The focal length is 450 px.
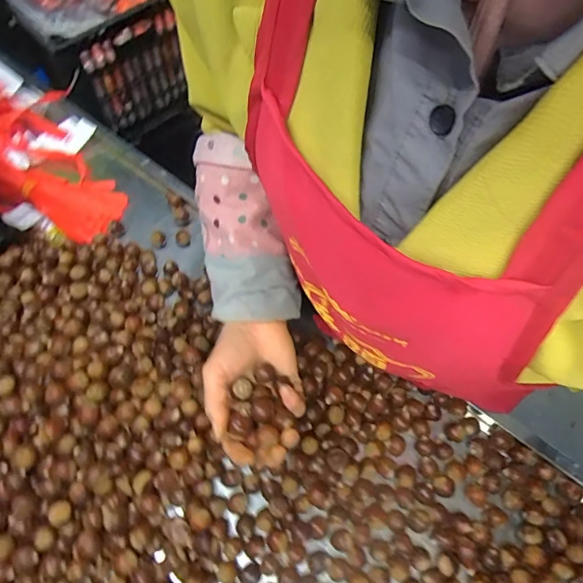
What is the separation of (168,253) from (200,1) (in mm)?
422

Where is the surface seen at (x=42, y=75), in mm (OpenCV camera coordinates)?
(-527, -457, 942)

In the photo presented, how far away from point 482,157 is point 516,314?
8.0cm

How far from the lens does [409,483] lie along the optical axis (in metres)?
0.480

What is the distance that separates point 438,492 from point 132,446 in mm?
334

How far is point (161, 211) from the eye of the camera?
67.1 cm

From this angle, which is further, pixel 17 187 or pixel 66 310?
pixel 17 187

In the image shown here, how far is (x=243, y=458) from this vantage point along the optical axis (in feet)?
1.319

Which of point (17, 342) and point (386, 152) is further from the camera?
point (17, 342)

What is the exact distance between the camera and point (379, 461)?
49.7cm

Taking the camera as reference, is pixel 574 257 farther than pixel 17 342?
No

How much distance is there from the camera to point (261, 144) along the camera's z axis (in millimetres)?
280

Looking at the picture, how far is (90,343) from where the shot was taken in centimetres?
50.6

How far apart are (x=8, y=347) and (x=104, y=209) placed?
0.859ft

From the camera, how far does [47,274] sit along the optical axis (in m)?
0.551

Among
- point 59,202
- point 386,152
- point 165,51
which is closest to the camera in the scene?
point 386,152

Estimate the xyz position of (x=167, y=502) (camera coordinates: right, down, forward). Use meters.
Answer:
(-0.130, 0.222, 0.468)

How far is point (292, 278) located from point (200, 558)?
0.293 m

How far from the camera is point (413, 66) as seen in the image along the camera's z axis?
17.8 cm

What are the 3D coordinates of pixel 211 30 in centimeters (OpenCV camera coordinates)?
(-4.7, -15.2, 26.0)

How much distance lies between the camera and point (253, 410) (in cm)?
41.0

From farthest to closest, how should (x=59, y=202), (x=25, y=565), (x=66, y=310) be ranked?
(x=59, y=202) → (x=66, y=310) → (x=25, y=565)

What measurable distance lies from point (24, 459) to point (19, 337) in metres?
0.134
